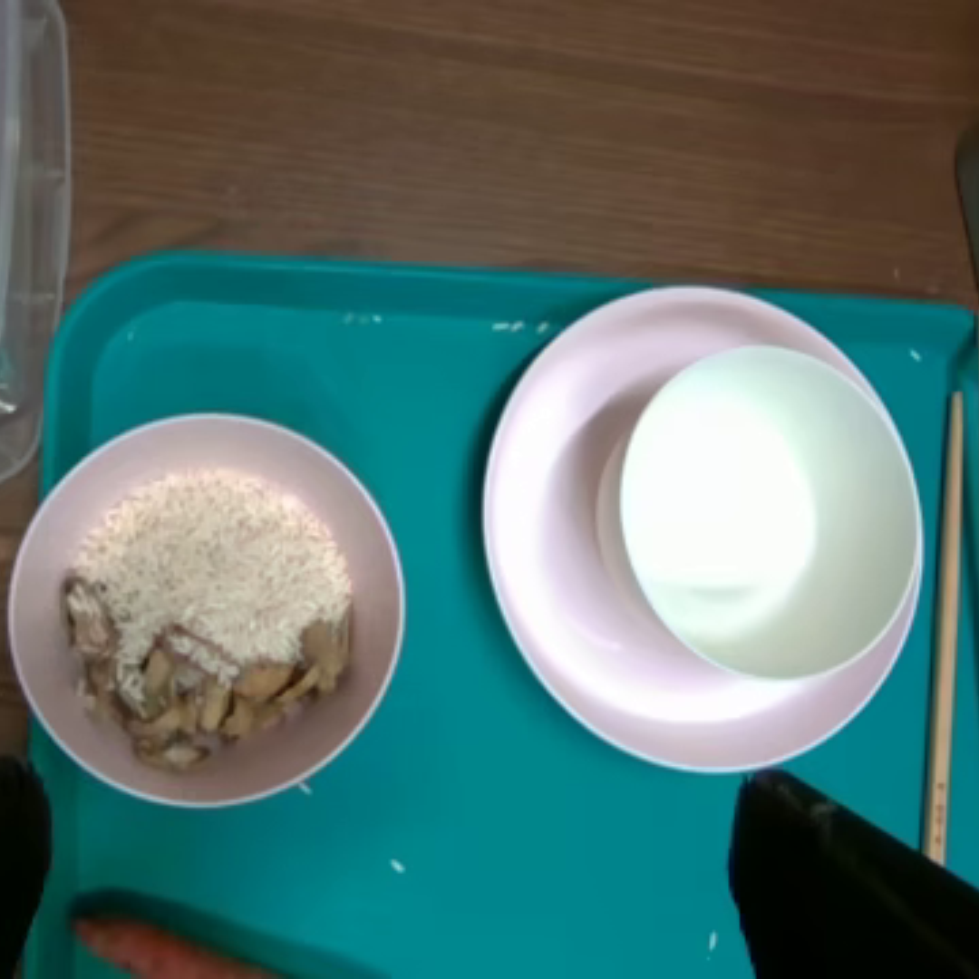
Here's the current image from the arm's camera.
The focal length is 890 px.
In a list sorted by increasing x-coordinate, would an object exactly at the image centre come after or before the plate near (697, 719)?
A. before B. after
A
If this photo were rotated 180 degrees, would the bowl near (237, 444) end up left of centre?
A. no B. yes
A
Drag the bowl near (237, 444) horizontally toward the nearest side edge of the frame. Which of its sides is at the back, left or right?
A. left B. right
B
